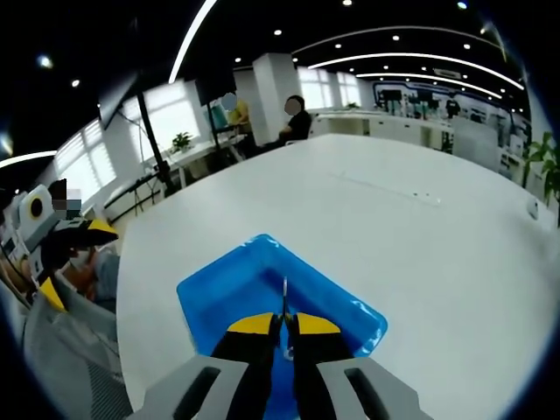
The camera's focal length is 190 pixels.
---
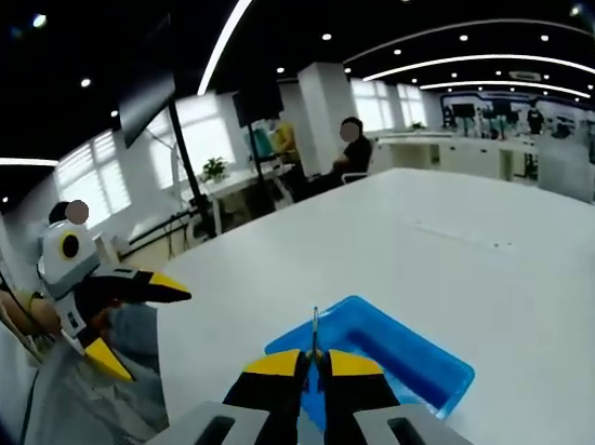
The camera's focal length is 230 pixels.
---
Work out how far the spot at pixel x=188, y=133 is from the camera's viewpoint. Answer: 3560 millimetres.
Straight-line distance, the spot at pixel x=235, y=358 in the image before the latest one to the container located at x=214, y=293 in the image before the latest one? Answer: It's about 156 millimetres.
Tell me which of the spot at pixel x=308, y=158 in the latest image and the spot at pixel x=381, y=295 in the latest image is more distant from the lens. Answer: The spot at pixel x=308, y=158 in the latest image is the farther one.
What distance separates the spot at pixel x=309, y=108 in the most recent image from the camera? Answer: About 3884 millimetres.
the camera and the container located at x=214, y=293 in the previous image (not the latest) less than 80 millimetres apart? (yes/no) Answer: no
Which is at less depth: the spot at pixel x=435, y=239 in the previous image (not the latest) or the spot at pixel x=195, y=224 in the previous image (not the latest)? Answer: The spot at pixel x=435, y=239 in the previous image (not the latest), by the look of it.
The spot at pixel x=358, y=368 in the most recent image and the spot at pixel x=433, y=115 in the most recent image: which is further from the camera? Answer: The spot at pixel x=433, y=115 in the most recent image, I'd say.
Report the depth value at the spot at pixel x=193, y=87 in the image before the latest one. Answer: The spot at pixel x=193, y=87 in the image before the latest one sits about 2890 millimetres away.
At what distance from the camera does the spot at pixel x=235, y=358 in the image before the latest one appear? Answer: Somewhere near 56 millimetres.
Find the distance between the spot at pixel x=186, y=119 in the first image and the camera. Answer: Around 3123 millimetres.
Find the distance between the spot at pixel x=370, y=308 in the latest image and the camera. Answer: It's roughly 222 millimetres from the lens.
